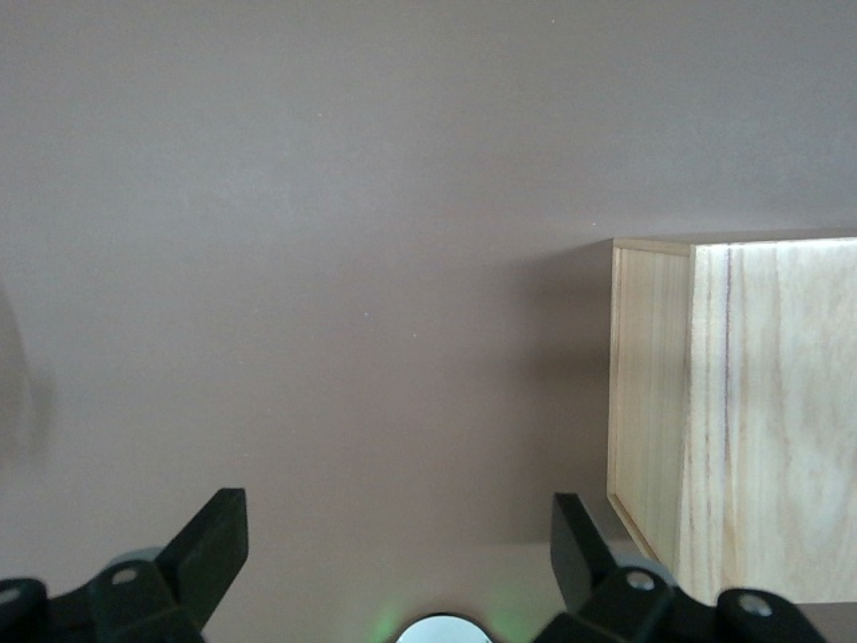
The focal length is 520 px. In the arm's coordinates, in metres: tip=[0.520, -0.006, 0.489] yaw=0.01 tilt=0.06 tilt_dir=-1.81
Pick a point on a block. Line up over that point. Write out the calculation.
Block: at (733, 448)
Where the gripper would land: (430, 317)
Offset right in the image ≈ 0.273 m
Offset up in the image ≈ -0.096 m
Image right, in the arm's axes = (cos(yaw), sin(yaw)) = (cos(0.01), sin(0.01)) = (1.000, 0.010)
Image up, in the arm's axes = (-sin(yaw), cos(yaw)) = (-0.010, 1.000)
Move = offset right * image right + offset up * image up = 0.273 * (1.000, 0.010) + (-0.096) * (-0.010, 1.000) = (0.274, -0.093) m
New position = tip + move = (0.520, -0.006) + (0.274, -0.093) = (0.794, -0.099) m
Distance to move = sqrt(0.274^2 + (-0.093)^2) = 0.289 m
Lined up before the move (within 0.02 m)? 0.289 >= 0.02, so no
